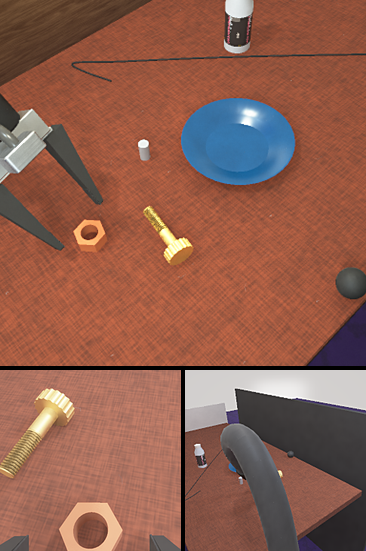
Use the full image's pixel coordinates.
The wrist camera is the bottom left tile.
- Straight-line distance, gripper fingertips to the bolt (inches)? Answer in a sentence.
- From the end effector fingertips to the bolt it is 4.1 inches.
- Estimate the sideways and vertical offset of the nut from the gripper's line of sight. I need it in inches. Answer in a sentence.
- The in-plane displacement between the gripper axis and the nut amounts to 0.3 inches to the left and 0.3 inches up.
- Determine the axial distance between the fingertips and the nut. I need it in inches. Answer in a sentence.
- Along the tool axis, the nut sits beyond the tool tip by 1.0 inches.
